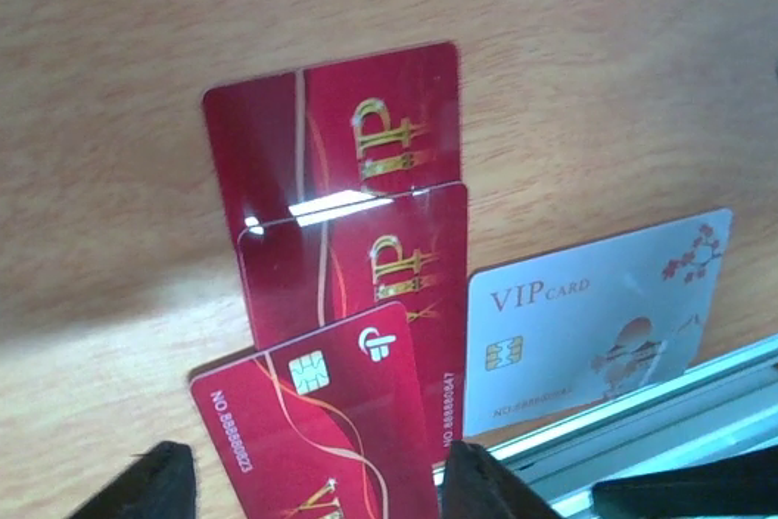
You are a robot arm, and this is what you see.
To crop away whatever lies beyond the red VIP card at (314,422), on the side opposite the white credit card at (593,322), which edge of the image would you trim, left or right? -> left
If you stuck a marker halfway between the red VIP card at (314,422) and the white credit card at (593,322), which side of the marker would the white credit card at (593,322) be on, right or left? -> right
